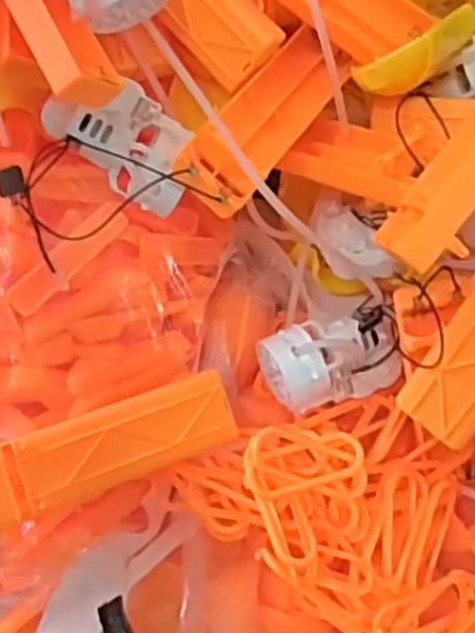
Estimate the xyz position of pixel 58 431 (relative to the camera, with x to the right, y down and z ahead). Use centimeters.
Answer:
(-7.3, 4.7, 29.4)

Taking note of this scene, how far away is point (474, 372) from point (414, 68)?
0.127 m

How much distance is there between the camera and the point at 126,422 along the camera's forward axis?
301 mm

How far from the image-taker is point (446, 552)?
1.164 ft

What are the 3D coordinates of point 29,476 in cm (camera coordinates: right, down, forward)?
(-8.3, 6.3, 28.6)

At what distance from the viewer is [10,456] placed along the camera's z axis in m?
0.285

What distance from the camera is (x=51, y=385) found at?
318 millimetres

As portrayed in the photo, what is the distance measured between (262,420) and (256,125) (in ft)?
0.474

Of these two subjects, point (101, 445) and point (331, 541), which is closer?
point (101, 445)

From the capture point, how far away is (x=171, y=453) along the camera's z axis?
31.0 centimetres

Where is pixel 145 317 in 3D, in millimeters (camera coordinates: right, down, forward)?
(-43, 0, 328)

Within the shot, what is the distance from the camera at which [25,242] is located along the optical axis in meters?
0.307

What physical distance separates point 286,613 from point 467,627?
0.080 m

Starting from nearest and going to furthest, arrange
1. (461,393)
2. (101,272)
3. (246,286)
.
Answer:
(461,393), (101,272), (246,286)

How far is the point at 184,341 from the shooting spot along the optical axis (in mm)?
344

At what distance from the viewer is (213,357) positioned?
13.96 inches

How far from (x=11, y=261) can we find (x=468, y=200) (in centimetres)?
18.7

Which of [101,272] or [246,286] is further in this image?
[246,286]

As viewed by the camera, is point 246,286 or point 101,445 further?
point 246,286

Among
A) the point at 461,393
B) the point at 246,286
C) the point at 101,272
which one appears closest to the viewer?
the point at 461,393

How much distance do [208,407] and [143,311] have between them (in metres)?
0.053

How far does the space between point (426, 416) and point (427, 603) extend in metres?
0.092

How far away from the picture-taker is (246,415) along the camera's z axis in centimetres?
36.1
